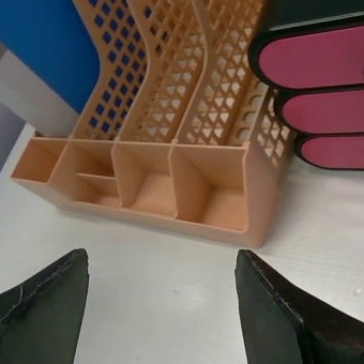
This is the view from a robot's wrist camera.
Would the blue folder at pixel (52,28) remain out ahead of the end effector after it moves 6.9 inches forward? Yes or no? Answer: yes
how far ahead along the gripper direction is the rack at pixel (176,183)
Roughly is fine. Don't use digits. Answer: eight inches
On which side, left or right, of the fingers is the blue folder at pixel (52,28)? Answer: left
